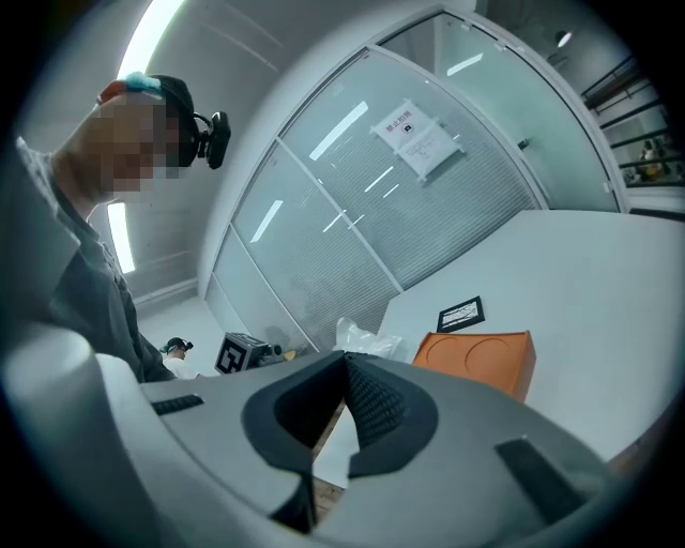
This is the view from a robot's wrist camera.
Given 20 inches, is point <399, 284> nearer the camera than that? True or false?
False
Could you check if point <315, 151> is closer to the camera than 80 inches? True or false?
True
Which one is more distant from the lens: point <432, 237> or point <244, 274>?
Point <244, 274>
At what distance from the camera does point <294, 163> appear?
Approx. 44.4 inches
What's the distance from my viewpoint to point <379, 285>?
Approx. 44.5 inches
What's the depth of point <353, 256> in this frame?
Approx. 45.2 inches
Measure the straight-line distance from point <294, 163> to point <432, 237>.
Approx. 46.2 inches
